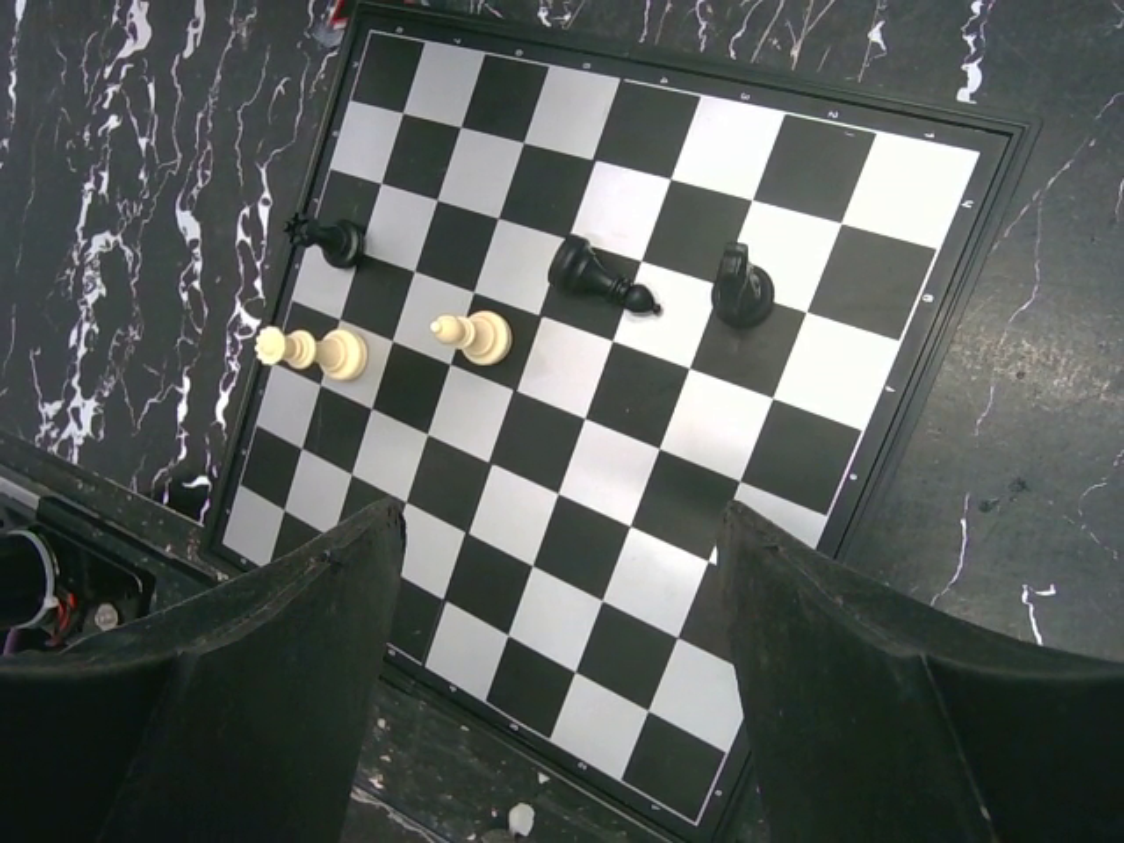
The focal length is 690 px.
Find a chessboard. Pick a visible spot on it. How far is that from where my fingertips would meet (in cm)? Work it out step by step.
Where the fingertips would meet: at (555, 520), depth ≈ 14.9 cm
Chessboard: at (568, 473), depth ≈ 30.5 cm
Forward = object depth − fingertip depth = 30.5 − 14.9 = 15.6 cm
Right of the fingertips ≈ 0.4 cm
Down from the fingertips ≈ 0.0 cm
Straight-line distance = √(forward² + right² + down²) = √(15.6² + 0.4² + 0.0²) = 15.6 cm
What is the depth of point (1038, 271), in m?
0.254
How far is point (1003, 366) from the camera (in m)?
0.259
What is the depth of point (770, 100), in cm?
27.2
